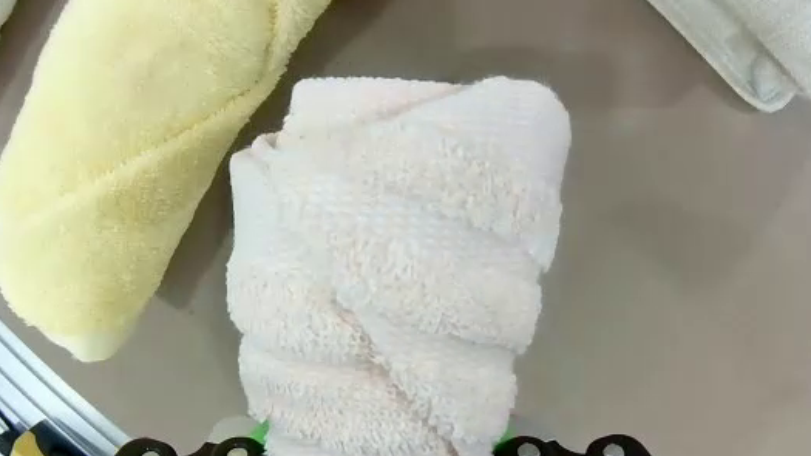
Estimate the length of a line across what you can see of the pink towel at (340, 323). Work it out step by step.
Real size ≈ 6.0 cm
Opposite edges: (232, 319), (533, 332)
Size in pixels = sqrt((533 - 232)^2 + (332 - 319)^2) = 301 px
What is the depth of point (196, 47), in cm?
15.9
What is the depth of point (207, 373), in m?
0.245
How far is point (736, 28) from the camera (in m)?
0.177
